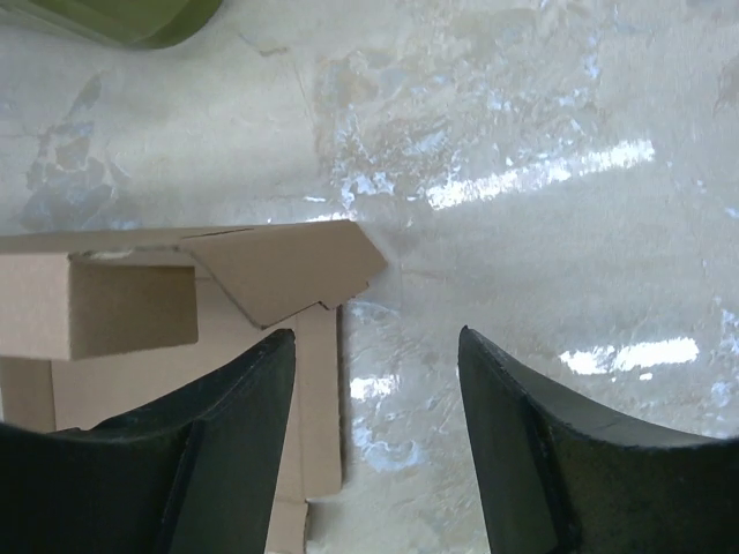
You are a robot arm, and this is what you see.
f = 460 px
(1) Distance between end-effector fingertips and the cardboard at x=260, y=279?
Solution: I estimate 4.1 cm.
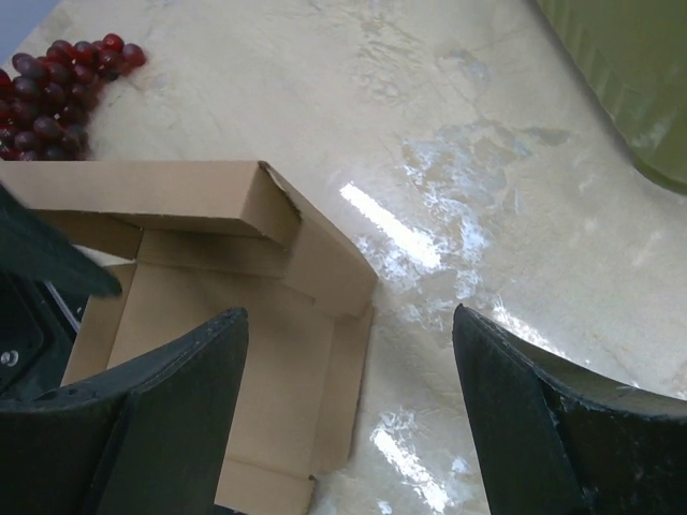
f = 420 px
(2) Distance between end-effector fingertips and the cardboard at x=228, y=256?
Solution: I estimate 21.5 cm.
